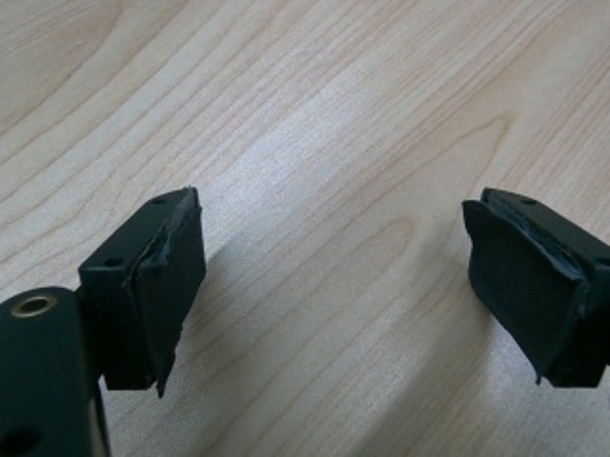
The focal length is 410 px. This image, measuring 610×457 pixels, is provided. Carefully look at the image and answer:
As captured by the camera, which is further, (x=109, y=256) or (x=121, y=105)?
(x=121, y=105)

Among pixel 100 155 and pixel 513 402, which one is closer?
pixel 513 402

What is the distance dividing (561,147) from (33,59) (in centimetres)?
16.8

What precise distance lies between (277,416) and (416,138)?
0.275 feet

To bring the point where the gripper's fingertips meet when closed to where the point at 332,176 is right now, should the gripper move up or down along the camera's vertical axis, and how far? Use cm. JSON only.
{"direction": "up", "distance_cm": 2.1}

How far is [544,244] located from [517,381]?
0.036 metres

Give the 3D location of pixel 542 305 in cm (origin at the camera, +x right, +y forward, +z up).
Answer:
(4.2, 7.3, -1.4)

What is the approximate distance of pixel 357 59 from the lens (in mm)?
134

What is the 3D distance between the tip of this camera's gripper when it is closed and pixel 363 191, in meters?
0.017

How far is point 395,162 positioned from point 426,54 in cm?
4.6

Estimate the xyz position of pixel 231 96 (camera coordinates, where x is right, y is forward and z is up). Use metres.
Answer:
(-0.023, 0.128, 0.041)

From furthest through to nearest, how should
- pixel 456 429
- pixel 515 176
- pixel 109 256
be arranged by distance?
1. pixel 515 176
2. pixel 456 429
3. pixel 109 256

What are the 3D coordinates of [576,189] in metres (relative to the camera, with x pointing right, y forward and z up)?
(0.076, 0.113, 0.011)

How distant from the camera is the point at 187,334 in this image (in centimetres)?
9.7

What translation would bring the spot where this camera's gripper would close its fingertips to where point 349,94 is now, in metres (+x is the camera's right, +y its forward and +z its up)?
(0.002, 0.016, 0.048)

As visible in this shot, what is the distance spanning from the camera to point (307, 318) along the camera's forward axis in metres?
0.098

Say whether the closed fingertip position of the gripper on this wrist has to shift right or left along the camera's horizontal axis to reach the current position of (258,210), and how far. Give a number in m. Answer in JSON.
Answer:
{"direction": "left", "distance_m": 0.024}

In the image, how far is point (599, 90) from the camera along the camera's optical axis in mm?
129

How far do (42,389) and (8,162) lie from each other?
93 mm

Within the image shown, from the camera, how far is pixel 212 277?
103 millimetres

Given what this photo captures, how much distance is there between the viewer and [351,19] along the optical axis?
0.143m

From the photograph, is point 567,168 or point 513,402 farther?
point 567,168

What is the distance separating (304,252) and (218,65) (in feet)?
0.232

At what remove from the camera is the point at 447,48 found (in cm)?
13.7

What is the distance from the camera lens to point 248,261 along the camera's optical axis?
0.342 ft

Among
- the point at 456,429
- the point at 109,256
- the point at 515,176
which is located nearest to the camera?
the point at 109,256

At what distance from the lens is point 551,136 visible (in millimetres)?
121
